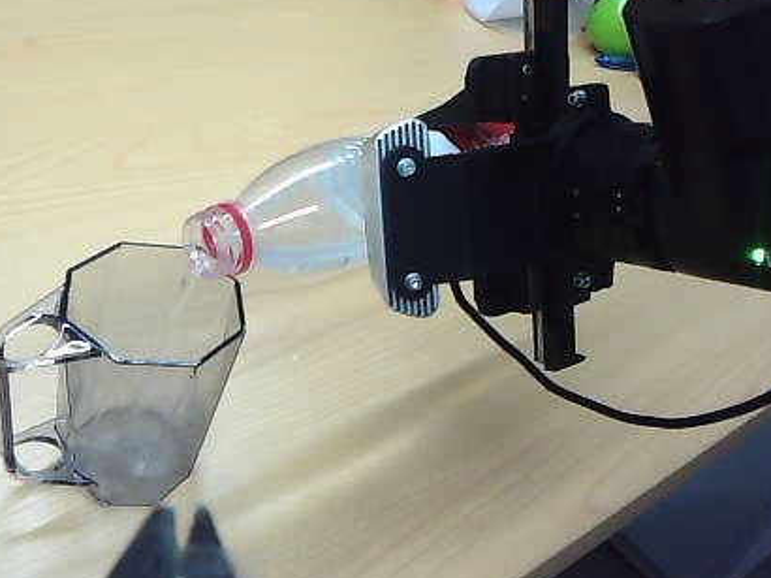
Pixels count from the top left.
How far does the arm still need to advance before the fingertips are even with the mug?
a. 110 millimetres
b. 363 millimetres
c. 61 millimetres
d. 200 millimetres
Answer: d
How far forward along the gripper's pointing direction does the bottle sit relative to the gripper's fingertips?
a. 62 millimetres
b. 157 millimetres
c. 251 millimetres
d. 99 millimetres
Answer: c
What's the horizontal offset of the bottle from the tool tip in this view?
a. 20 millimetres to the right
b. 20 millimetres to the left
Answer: a
